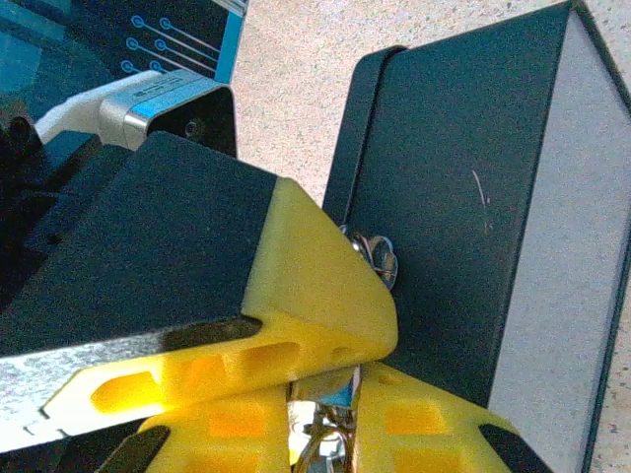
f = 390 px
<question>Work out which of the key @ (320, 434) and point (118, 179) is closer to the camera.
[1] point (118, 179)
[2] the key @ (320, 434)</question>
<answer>1</answer>
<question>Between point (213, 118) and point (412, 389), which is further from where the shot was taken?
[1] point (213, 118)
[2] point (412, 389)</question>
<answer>1</answer>
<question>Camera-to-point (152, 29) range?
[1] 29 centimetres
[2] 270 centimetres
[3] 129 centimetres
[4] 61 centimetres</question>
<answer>4</answer>
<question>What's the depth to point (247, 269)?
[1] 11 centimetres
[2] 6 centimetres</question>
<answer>2</answer>
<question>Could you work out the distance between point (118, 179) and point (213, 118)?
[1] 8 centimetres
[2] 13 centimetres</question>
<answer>1</answer>
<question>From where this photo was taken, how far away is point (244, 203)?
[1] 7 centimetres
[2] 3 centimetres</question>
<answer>1</answer>
